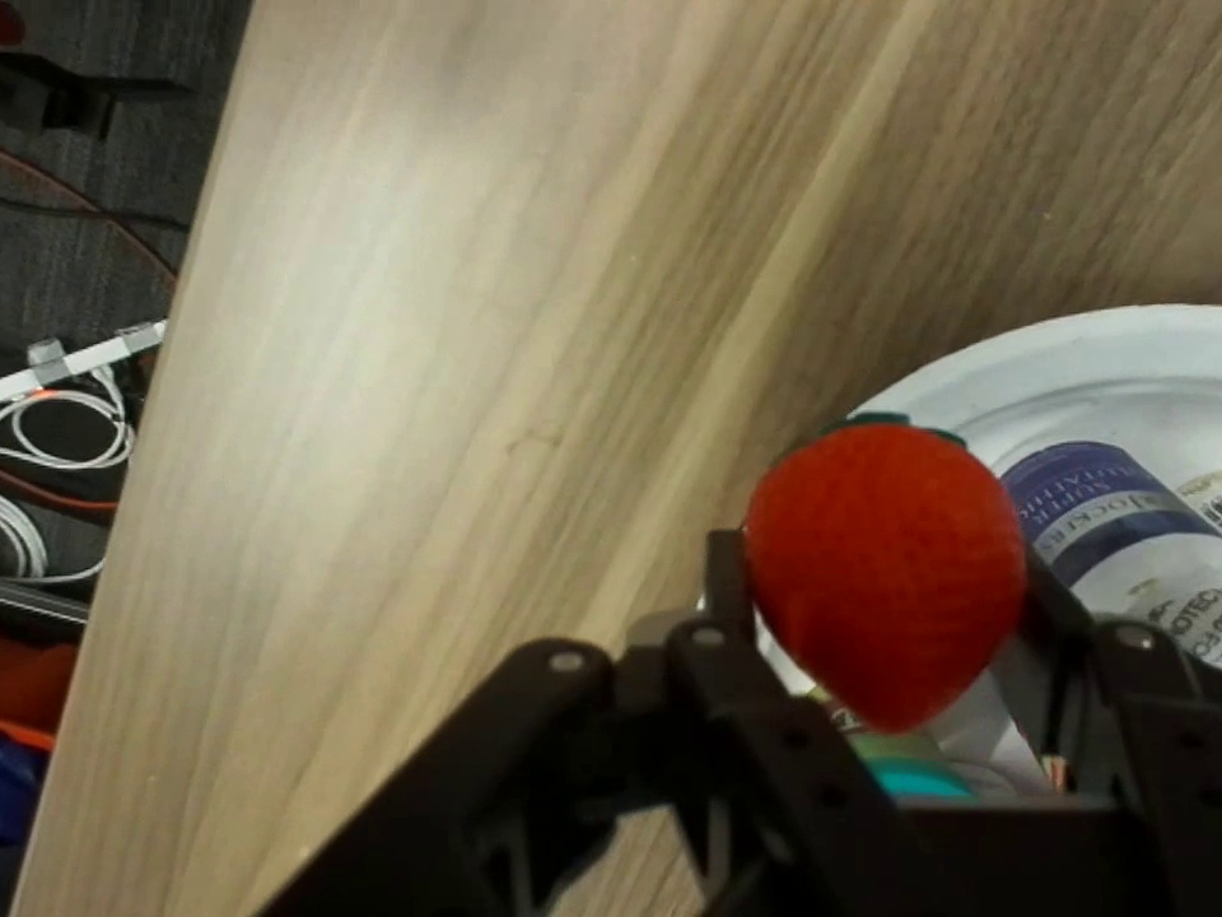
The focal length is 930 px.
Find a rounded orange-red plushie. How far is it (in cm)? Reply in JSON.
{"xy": [882, 536], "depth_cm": 14.0}
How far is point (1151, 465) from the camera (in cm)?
23.7
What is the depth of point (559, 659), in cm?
11.7
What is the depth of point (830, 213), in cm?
21.3
